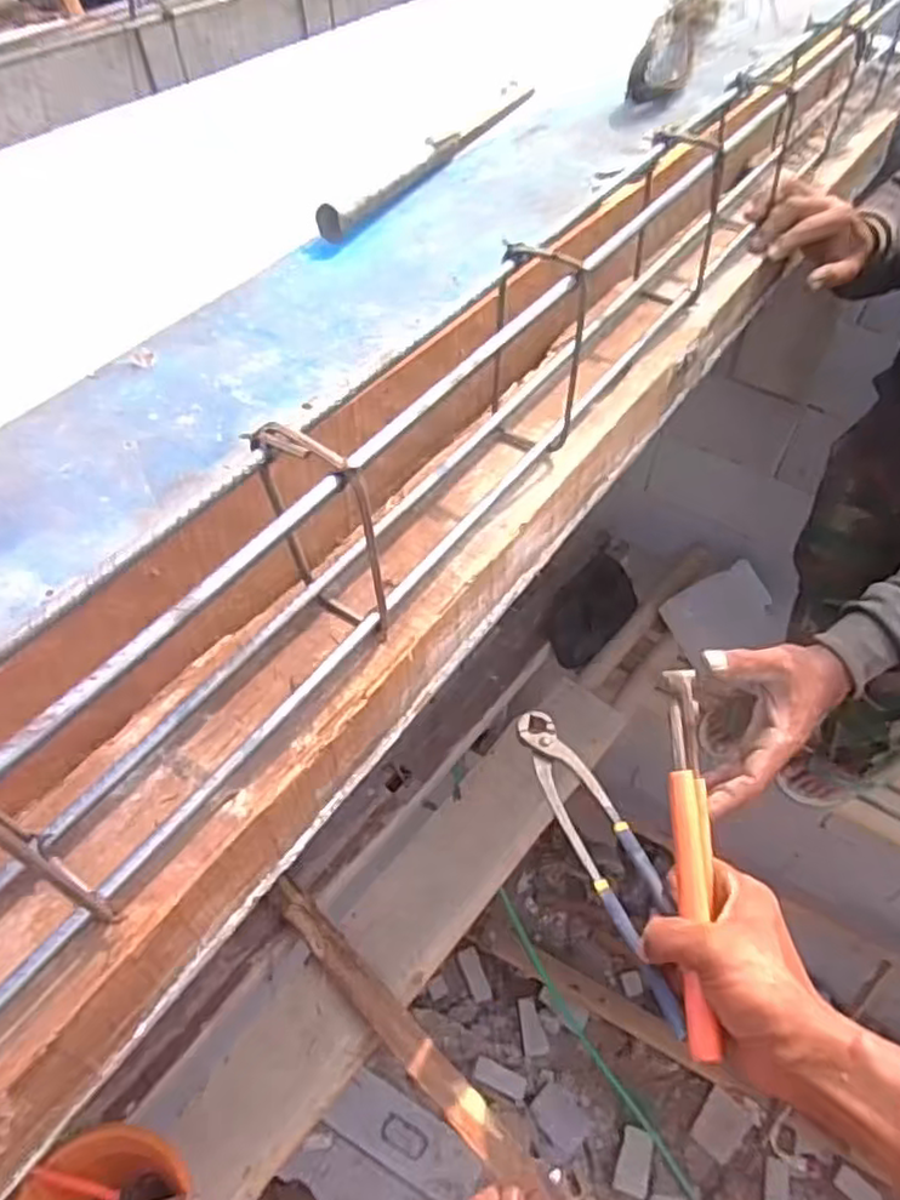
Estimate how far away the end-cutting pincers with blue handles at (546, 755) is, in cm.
53.8
